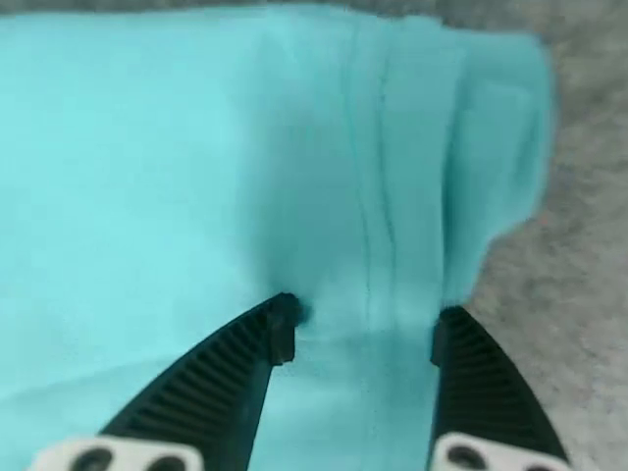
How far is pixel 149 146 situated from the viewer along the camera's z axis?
0.402 feet

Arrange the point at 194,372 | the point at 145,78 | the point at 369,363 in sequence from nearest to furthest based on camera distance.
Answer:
the point at 194,372
the point at 145,78
the point at 369,363

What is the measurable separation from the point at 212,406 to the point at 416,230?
0.068 metres

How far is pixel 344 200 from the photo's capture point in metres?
0.122

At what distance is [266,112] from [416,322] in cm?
7.3

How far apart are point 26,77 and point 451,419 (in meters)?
0.134

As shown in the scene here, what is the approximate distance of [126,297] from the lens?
0.141 meters

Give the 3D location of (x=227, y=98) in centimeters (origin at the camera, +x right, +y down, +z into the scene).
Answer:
(-2.5, -3.6, 11.6)

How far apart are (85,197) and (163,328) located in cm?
4.7

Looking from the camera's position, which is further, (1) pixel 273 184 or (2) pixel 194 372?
(1) pixel 273 184

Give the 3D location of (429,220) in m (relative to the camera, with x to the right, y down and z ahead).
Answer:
(0.028, -0.004, 0.119)

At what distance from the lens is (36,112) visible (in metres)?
0.121

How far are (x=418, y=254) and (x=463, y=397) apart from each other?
0.143 feet

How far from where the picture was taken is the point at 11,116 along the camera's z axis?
12.2cm

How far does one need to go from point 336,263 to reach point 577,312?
78 mm

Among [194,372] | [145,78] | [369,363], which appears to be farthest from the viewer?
[369,363]

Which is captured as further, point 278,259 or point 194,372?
point 278,259

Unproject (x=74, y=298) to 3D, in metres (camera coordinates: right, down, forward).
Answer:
(-0.080, 0.020, 0.143)

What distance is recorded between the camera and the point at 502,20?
10.5 cm

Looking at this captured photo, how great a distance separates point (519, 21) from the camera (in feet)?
0.346

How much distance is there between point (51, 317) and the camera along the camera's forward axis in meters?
0.146

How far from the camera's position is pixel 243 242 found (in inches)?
5.14
